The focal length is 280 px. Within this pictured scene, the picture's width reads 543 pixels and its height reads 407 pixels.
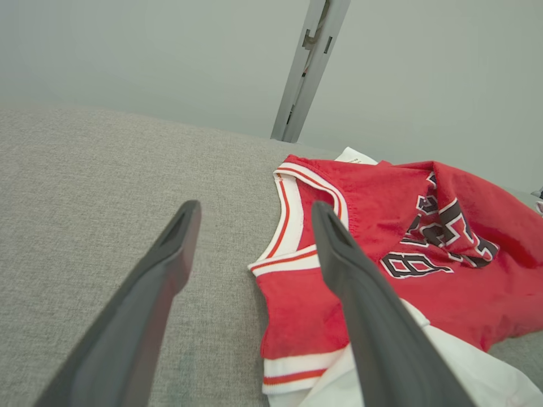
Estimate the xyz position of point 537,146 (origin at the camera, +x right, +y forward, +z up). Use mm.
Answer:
(839, 893, 181)

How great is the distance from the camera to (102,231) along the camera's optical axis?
0.196 metres

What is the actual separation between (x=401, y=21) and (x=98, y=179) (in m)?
0.686

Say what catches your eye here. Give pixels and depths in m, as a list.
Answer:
- garment [394, 226]: 0.254 m

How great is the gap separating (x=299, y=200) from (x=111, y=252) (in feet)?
0.589

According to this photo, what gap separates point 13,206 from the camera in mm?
189

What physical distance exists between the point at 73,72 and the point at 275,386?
2.305 feet

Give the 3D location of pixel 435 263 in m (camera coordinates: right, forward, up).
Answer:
(0.156, 0.273, -0.057)

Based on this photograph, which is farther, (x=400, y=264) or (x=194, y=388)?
(x=400, y=264)

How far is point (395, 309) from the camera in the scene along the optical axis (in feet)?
0.222

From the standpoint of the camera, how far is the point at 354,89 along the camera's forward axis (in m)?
0.682

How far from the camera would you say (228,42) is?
1.857 ft

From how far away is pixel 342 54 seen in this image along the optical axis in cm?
62.4

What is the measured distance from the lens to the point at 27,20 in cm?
46.8

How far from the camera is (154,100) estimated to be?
0.613 meters

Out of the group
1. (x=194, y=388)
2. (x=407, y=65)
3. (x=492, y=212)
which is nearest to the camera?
(x=194, y=388)

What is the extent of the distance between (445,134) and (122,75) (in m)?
0.864

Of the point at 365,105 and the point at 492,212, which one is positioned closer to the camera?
the point at 492,212
